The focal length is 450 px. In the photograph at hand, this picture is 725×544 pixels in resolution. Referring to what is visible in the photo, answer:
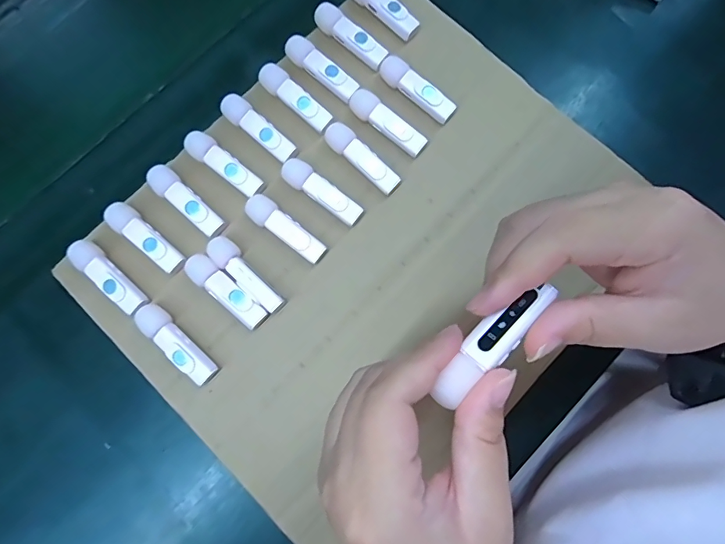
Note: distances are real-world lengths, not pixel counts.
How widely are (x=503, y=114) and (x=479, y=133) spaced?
24 millimetres

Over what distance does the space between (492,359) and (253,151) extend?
23.6cm

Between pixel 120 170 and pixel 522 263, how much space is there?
0.315m

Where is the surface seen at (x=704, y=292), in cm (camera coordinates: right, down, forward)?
(12.6, 0.7, 16.6)

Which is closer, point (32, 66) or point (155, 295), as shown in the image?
point (155, 295)

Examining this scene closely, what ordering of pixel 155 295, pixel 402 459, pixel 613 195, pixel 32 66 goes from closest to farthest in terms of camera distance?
pixel 402 459, pixel 613 195, pixel 155 295, pixel 32 66

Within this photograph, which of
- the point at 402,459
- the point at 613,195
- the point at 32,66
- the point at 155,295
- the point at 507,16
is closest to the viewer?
the point at 402,459

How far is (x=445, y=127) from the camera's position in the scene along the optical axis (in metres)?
0.340

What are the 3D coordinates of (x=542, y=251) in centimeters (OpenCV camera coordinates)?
(6.8, -0.8, 16.9)

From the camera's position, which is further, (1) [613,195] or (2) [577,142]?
(2) [577,142]

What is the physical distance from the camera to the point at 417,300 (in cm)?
32.1

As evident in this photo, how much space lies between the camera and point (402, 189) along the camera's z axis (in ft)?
1.083

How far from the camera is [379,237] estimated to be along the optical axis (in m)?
0.325

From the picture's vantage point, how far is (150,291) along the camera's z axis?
0.315 metres

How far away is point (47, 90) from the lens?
743mm

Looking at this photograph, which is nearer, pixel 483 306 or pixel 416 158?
pixel 483 306

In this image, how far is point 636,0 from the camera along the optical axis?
1.267 ft

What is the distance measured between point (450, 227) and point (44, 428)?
1.078 feet

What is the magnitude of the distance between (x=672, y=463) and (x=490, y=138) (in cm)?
23.5

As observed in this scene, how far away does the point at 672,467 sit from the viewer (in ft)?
0.734

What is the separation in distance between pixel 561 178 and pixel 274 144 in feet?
0.692

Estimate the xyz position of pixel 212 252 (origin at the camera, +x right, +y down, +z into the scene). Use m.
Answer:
(-0.104, -0.014, 0.313)

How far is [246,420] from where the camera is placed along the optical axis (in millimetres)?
305
